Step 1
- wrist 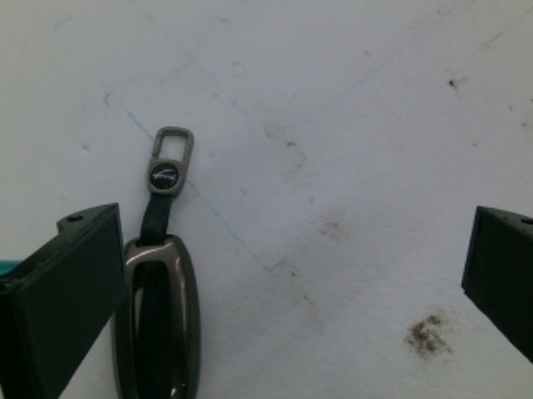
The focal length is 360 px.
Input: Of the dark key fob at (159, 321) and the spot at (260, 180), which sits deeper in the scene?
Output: Of the dark key fob at (159, 321) and the spot at (260, 180), the one sitting further away is the spot at (260, 180).
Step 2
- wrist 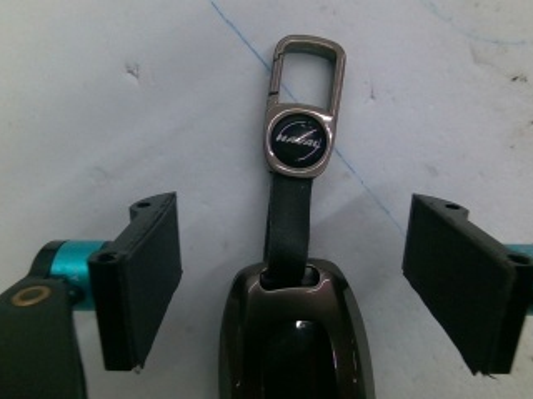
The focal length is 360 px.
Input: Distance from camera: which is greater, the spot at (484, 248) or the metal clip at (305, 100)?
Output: Of the spot at (484, 248) and the metal clip at (305, 100), the one farther from the camera is the metal clip at (305, 100).
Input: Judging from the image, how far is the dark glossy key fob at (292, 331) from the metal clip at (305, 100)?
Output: Straight-line distance, the dark glossy key fob at (292, 331) to the metal clip at (305, 100): 67 mm.
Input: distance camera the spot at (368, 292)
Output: From the lens, the spot at (368, 292) is about 110 mm away.
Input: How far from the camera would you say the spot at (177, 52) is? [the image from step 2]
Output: The picture puts the spot at (177, 52) at a depth of 110 mm.
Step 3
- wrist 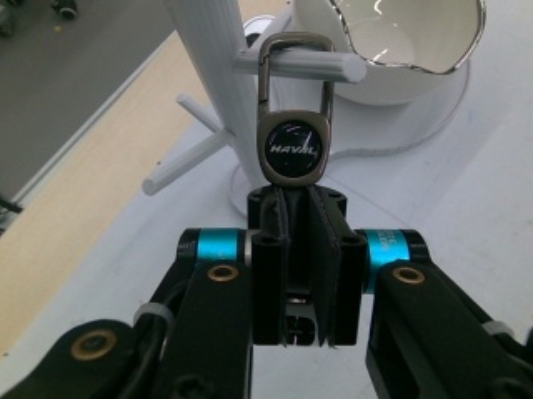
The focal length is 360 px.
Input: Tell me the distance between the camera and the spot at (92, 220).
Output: The picture puts the spot at (92, 220) at a depth of 324 mm.
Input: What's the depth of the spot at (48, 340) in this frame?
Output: The spot at (48, 340) sits 284 mm from the camera.
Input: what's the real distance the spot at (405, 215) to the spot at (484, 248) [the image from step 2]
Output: Taking depth into account, the spot at (405, 215) and the spot at (484, 248) are 45 mm apart.
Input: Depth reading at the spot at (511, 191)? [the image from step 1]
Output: The spot at (511, 191) lies at roughly 213 mm from the camera.
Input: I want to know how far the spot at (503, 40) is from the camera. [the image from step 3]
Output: From where the picture was taken, the spot at (503, 40) is about 323 mm away.
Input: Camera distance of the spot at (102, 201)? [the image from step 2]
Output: The picture puts the spot at (102, 201) at a depth of 107 mm.
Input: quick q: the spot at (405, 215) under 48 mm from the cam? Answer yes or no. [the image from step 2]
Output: No.
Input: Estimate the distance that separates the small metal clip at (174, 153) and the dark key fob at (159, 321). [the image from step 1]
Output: Measured in 3D, the distance from the small metal clip at (174, 153) to the dark key fob at (159, 321) is 94 mm.
